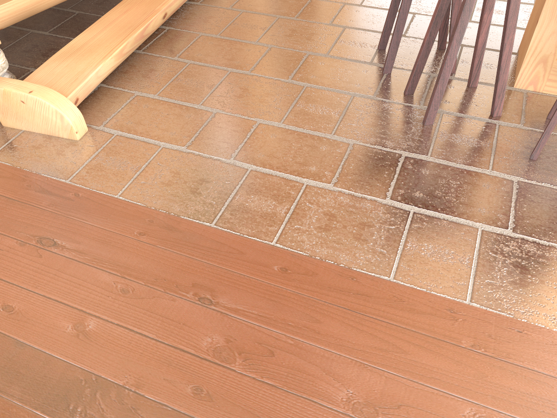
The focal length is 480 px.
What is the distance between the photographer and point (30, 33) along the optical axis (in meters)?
3.55

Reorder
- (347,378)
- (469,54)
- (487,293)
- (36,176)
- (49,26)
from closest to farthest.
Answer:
(347,378)
(487,293)
(36,176)
(469,54)
(49,26)

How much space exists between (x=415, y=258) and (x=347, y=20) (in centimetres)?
221

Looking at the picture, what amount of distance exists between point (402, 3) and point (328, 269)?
5.52 ft

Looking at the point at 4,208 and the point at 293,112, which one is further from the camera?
the point at 293,112

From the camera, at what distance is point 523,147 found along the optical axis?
250 centimetres

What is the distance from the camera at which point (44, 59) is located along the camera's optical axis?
327cm

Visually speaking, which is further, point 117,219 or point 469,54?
point 469,54

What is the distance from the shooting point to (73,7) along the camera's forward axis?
3.84 meters

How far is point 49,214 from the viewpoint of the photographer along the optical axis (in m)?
2.26

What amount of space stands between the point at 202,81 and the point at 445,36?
1.61 m

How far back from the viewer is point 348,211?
222 cm

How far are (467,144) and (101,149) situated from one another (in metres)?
1.94

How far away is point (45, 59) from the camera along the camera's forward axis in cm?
328

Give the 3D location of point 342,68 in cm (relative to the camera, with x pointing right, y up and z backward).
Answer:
(41, 90, -310)

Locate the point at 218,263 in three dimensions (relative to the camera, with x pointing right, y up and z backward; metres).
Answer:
(-0.25, -0.23, -2.03)

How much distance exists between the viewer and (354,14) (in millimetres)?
3626

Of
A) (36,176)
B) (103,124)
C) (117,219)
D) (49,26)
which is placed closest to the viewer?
(117,219)

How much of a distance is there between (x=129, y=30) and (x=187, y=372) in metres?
2.32

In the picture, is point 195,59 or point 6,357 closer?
point 6,357

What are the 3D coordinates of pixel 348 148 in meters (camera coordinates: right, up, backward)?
(0.37, 0.32, -2.54)

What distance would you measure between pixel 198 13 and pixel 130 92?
3.67 feet

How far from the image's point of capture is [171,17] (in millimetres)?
3670
